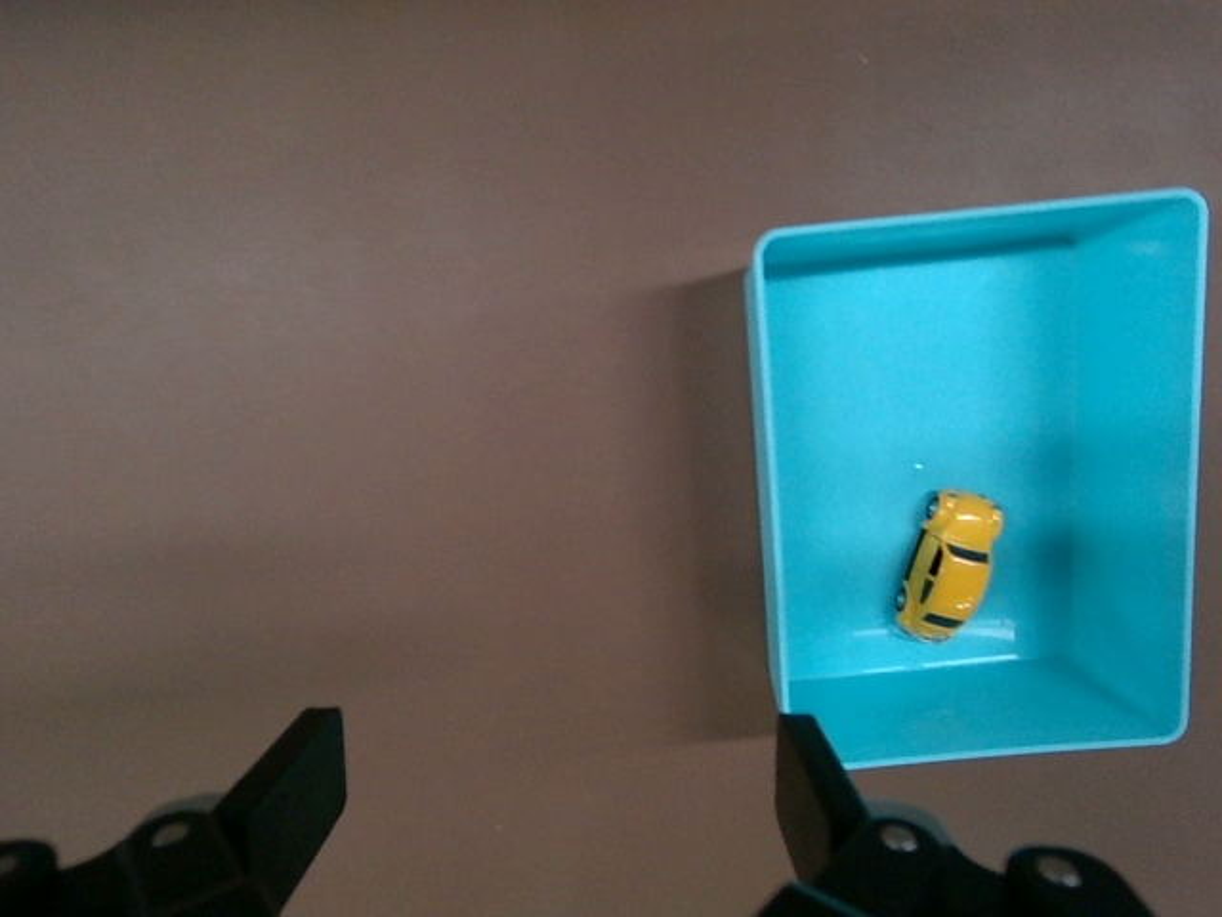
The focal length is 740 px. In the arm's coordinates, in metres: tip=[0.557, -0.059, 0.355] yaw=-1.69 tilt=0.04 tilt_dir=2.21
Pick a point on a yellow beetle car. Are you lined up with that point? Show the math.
Yellow beetle car: pixel (940, 597)
Where the gripper would land: (609, 473)
Gap right in the picture ≈ 0.228 m
Gap up in the picture ≈ -0.085 m
Picture right, in the arm's axes = (cos(yaw), sin(yaw)) = (cos(-1.69), sin(-1.69)) = (-0.119, -0.993)
Picture up, in the arm's axes = (-sin(yaw), cos(yaw)) = (0.993, -0.119)
Move = gap right × picture right + gap up × picture up = 0.228 × (-0.119, -0.993) + (-0.085) × (0.993, -0.119) = (-0.112, -0.216) m
New position = tip + move = (0.557, -0.059) + (-0.112, -0.216) = (0.445, -0.275) m
Length of the move = √((-0.112)² + (-0.216)²) = 0.243 m
Lined up (within 0.02 m)? 0.243 ≥ 0.02, so no
